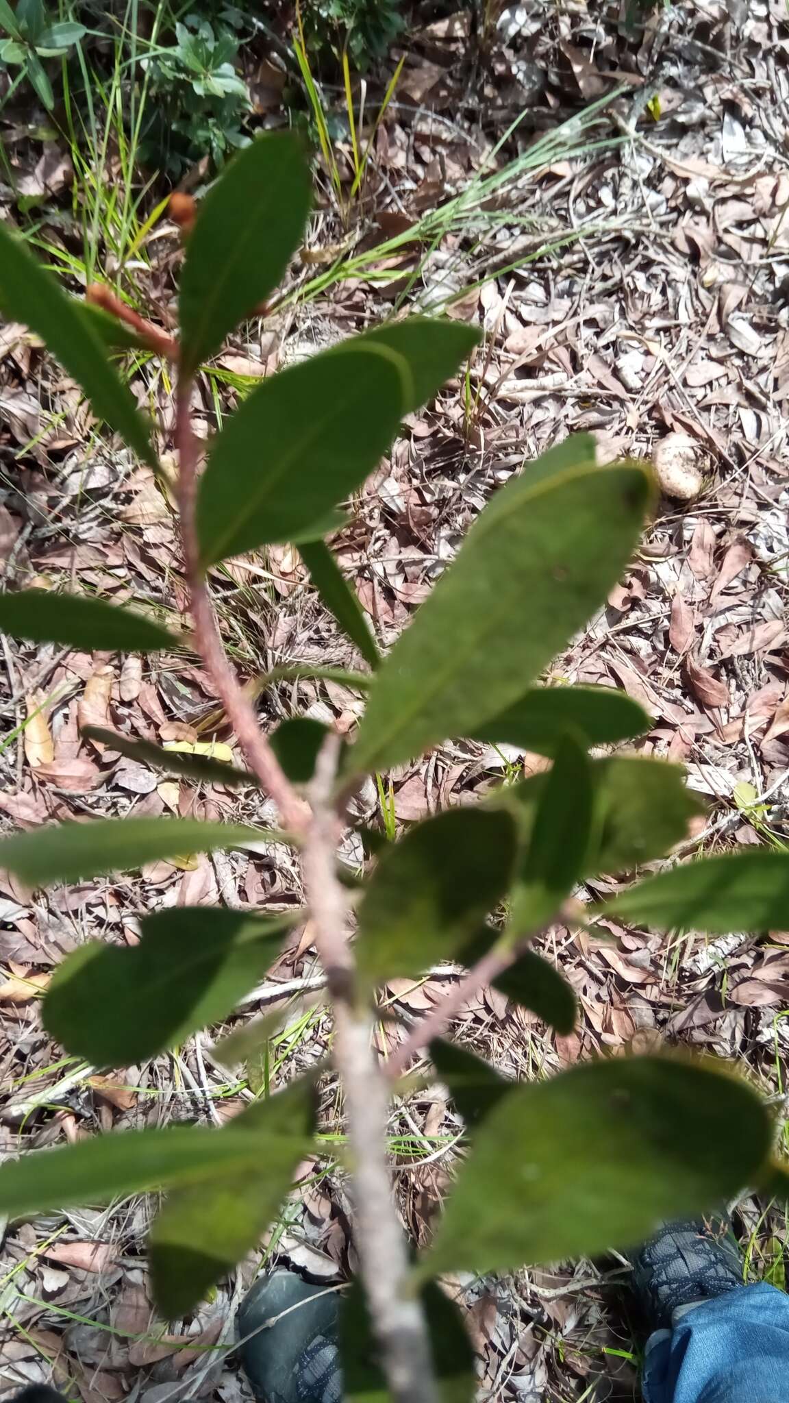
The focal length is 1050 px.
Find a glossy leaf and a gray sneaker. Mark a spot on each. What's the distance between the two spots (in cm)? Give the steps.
Glossy leaf: at (598, 1162), depth: about 19.7 cm
Gray sneaker: at (685, 1267), depth: about 85.4 cm
Offset across the image: about 42.2 cm
Depth offset = 85.4 - 19.7 = 65.7 cm
Total distance = sqrt(offset across the image^2 + depth offset^2) = sqrt(42.2^2 + 65.7^2) = 78.1 cm
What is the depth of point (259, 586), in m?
0.764
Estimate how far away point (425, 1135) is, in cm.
73.6
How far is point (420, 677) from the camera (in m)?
0.245
